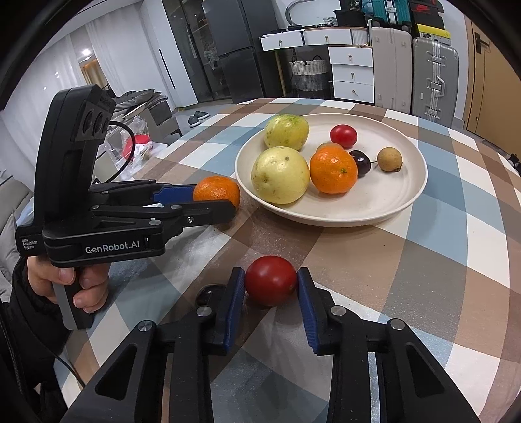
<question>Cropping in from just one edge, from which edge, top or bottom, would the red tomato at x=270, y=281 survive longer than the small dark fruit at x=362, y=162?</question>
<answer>top</answer>
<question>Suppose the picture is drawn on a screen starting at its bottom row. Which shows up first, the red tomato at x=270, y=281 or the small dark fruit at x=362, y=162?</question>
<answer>the red tomato</answer>
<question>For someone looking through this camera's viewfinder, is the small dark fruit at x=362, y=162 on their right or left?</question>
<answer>right</answer>
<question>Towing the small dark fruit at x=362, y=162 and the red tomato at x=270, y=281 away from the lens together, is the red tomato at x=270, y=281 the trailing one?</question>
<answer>yes</answer>
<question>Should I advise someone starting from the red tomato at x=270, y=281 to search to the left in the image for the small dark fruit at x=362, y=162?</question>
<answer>no</answer>
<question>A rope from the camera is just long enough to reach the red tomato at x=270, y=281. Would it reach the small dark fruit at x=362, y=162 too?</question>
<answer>no</answer>
